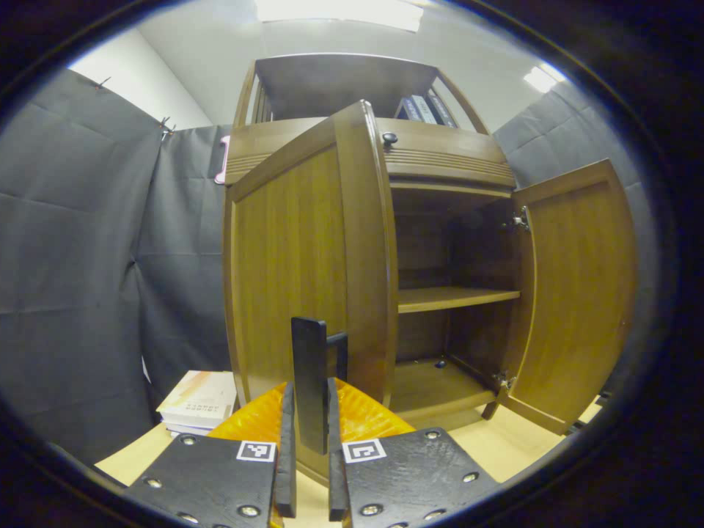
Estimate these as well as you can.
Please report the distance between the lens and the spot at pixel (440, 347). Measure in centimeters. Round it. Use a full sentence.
The estimated depth of the spot at pixel (440, 347) from the camera is 76cm.
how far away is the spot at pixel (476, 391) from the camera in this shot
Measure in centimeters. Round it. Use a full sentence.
The distance from the camera to the spot at pixel (476, 391) is 49cm.
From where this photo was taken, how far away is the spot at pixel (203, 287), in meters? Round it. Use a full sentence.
The distance from the camera to the spot at pixel (203, 287) is 0.88m.
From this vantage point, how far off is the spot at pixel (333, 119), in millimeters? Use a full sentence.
The spot at pixel (333, 119) lies at roughly 215mm from the camera.
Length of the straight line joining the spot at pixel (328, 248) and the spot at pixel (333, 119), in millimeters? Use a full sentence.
Measured point to point, the spot at pixel (328, 248) and the spot at pixel (333, 119) are 167mm apart.
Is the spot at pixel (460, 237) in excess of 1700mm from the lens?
No.
